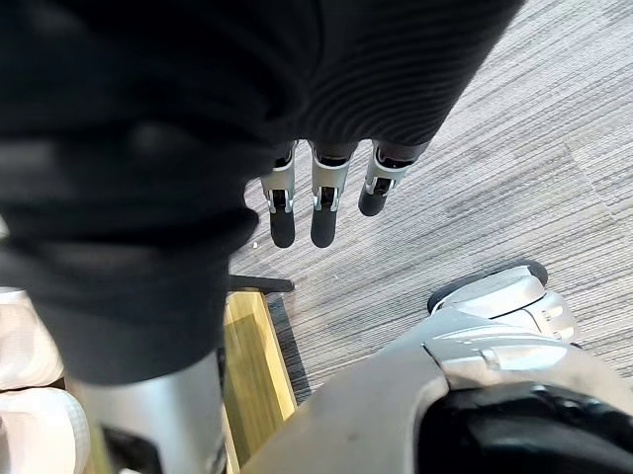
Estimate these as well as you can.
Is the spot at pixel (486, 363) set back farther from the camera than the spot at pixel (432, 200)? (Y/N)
N
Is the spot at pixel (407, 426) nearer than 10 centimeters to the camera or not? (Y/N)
Y
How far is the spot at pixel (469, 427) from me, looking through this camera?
About 7.6 centimeters
